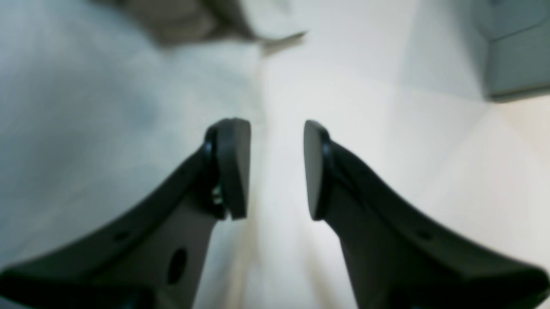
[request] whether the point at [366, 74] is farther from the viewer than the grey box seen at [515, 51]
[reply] No.
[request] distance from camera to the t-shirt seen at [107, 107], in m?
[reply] Approximately 0.152 m.
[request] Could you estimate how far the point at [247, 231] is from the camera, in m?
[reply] Approximately 0.186 m.
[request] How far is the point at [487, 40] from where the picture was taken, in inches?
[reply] Approximately 14.0 in.
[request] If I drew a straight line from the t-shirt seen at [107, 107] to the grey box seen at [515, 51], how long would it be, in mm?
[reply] Approximately 486 mm.
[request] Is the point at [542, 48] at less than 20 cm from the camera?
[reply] No.
